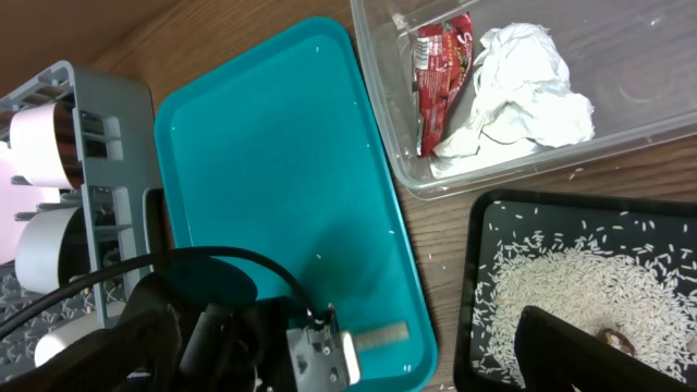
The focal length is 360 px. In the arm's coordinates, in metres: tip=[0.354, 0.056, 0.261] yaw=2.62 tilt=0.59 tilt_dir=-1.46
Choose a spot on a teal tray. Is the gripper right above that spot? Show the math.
Teal tray: pixel (279, 190)
Going straight down, the gripper lands at: (448, 240)
Error right in the picture ~ -0.194 m
Error up in the picture ~ 0.052 m
Picture right, in the arm's axes = (cos(yaw), sin(yaw)) = (cos(2.62), sin(2.62)) = (-0.867, 0.498)
Picture up, in the arm's axes = (-sin(yaw), cos(yaw)) = (-0.498, -0.867)
Move = error right * picture right + error up * picture up = -0.194 * (-0.867, 0.498) + 0.052 * (-0.498, -0.867) = (0.142, -0.142) m
New position = tip + move = (0.354, 0.056) + (0.142, -0.142) = (0.496, -0.086) m
Length of the move = sqrt(0.142**2 + (-0.142)**2) = 0.201 m
Lined up (within 0.02 m)? 0.201 >= 0.02, so no
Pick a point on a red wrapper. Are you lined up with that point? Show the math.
Red wrapper: pixel (443, 39)
Going straight down, the gripper lands at: (448, 240)
Error right in the picture ~ -0.001 m
Error up in the picture ~ 0.190 m
Picture right, in the arm's axes = (cos(yaw), sin(yaw)) = (cos(2.62), sin(2.62)) = (-0.867, 0.498)
Picture up, in the arm's axes = (-sin(yaw), cos(yaw)) = (-0.498, -0.867)
Move = error right * picture right + error up * picture up = -0.001 * (-0.867, 0.498) + 0.190 * (-0.498, -0.867) = (-0.094, -0.165) m
New position = tip + move = (0.354, 0.056) + (-0.094, -0.165) = (0.260, -0.109) m
Length of the move = sqrt((-0.094)**2 + (-0.165)**2) = 0.190 m
Lined up (within 0.02 m)? 0.190 >= 0.02, so no
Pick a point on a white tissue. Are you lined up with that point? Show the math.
White tissue: pixel (528, 108)
Going straight down, the gripper lands at: (448, 240)
Error right in the picture ~ 0.069 m
Error up in the picture ~ 0.115 m
Picture right, in the arm's axes = (cos(yaw), sin(yaw)) = (cos(2.62), sin(2.62)) = (-0.867, 0.498)
Picture up, in the arm's axes = (-sin(yaw), cos(yaw)) = (-0.498, -0.867)
Move = error right * picture right + error up * picture up = 0.069 * (-0.867, 0.498) + 0.115 * (-0.498, -0.867) = (-0.117, -0.065) m
New position = tip + move = (0.354, 0.056) + (-0.117, -0.065) = (0.237, -0.009) m
Length of the move = sqrt((-0.117)**2 + (-0.065)**2) = 0.134 m
Lined up (within 0.02 m)? 0.134 >= 0.02, so no
